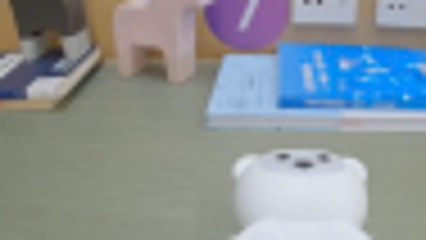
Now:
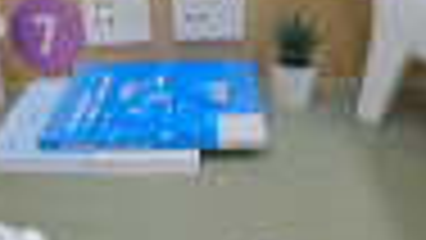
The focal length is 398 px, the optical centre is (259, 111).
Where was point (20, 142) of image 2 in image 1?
[249, 101]
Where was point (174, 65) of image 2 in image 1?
[373, 48]
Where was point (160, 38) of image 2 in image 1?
[363, 22]
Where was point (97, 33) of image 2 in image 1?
[304, 12]
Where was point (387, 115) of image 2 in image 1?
out of view
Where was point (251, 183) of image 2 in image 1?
out of view
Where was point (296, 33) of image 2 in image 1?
out of view
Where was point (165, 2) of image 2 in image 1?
out of view
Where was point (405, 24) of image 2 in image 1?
out of view
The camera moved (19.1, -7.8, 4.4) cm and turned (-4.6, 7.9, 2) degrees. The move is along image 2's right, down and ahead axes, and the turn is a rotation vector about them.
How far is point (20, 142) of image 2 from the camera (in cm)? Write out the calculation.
Match in image 1: (249, 101)
Lens distortion: too large to triangulate
Depth by eye ≈ 37.9 cm
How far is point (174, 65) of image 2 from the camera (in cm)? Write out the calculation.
Match in image 1: (373, 48)
Lens distortion: too large to triangulate
Depth by eye ≈ 50.1 cm
